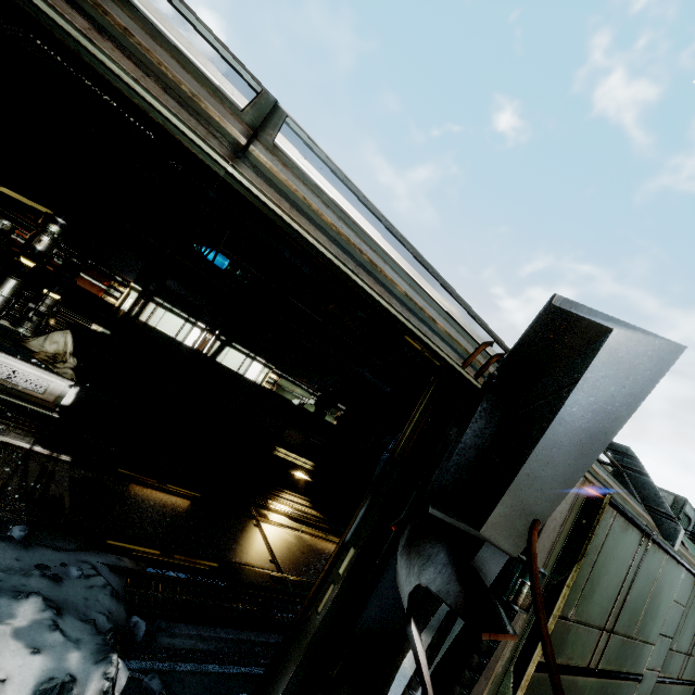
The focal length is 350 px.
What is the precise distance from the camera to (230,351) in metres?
9.44

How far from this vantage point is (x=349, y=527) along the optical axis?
2.16m

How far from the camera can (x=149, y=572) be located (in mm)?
3729

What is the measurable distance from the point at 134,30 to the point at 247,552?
5.82m

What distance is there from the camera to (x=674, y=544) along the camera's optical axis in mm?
4969

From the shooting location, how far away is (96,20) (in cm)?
120

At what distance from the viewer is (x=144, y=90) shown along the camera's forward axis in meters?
1.10

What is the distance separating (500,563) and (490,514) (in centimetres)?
22

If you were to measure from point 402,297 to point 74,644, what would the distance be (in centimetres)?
290

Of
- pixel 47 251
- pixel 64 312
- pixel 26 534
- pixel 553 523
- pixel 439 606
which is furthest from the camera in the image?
pixel 64 312

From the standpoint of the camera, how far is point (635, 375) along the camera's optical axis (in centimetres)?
84

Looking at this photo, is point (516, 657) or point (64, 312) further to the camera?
point (64, 312)

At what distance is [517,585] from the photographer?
1.17 meters

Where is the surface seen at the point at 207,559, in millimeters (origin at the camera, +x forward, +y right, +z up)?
(4461, -1791, -2725)

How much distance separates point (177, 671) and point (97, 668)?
67cm

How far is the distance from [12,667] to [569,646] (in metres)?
3.90

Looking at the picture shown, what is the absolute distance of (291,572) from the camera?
5.37 m

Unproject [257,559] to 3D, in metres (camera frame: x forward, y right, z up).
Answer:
(5.19, -1.34, -3.17)

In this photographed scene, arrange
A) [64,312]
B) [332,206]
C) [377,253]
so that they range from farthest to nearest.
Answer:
[64,312] > [377,253] > [332,206]

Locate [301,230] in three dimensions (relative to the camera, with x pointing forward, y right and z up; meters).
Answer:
(1.43, -0.19, 0.48)

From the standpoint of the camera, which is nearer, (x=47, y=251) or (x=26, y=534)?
(x=26, y=534)

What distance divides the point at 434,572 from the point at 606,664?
13.0 feet

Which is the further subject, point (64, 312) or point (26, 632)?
point (64, 312)
